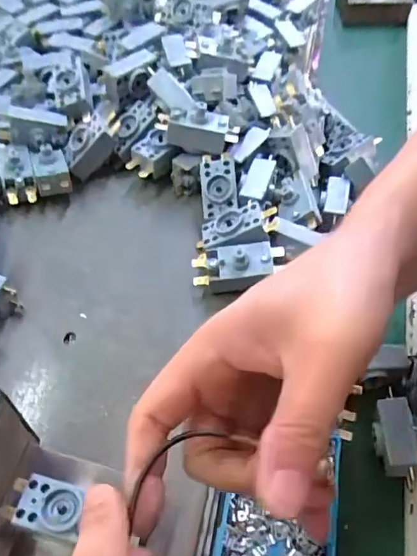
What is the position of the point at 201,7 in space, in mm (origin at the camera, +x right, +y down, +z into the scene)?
(-10, -246, 516)

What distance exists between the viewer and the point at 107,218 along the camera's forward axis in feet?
1.369

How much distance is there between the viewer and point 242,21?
1.759 ft

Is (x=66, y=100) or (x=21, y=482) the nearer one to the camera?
(x=21, y=482)

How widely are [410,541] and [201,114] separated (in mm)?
338

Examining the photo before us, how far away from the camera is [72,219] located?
0.414m

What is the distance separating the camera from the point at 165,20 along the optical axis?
52.4cm

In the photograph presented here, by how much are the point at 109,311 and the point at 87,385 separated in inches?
2.50

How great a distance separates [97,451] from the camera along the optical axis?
28.8 centimetres

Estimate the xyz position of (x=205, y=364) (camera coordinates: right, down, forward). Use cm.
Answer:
(-0.2, 3.4, 18.0)

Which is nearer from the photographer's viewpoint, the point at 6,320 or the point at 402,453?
the point at 402,453

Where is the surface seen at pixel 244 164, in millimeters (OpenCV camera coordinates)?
(27, -87, 426)

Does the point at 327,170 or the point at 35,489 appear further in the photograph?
the point at 327,170

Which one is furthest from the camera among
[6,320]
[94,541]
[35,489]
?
[6,320]

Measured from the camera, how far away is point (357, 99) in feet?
2.419

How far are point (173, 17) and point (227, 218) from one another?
254 millimetres

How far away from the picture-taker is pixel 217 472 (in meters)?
0.181

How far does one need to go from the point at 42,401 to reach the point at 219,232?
0.176 m

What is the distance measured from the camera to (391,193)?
229mm

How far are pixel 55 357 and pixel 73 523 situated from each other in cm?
13.6

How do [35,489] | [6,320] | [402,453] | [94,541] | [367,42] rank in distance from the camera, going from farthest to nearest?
1. [367,42]
2. [6,320]
3. [402,453]
4. [35,489]
5. [94,541]

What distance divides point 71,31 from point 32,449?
0.440 m

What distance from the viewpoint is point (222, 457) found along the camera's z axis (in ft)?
0.601
